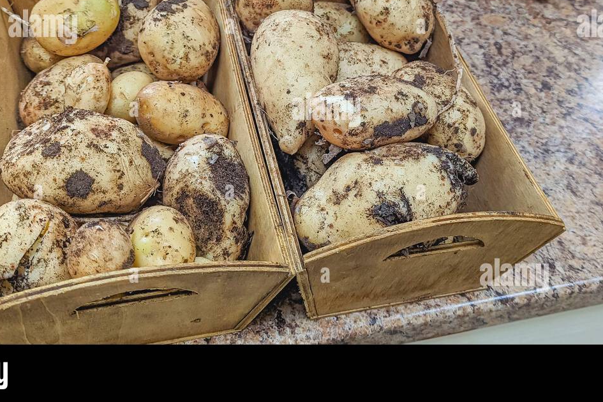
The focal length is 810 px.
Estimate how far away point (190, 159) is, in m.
0.57
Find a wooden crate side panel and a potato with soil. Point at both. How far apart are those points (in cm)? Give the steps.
Wooden crate side panel: pixel (129, 307), depth ≈ 48.8 cm
Potato with soil: pixel (381, 191), depth ≈ 53.6 cm
Offset in the image plane ≈ 17.0 cm
Depth offset = 53.6 − 48.8 = 4.8 cm
Total distance = √(offset in the image plane² + depth offset²) = √(17.0² + 4.8²) = 17.7 cm
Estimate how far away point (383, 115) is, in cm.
56.0
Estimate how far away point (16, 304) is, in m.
0.45
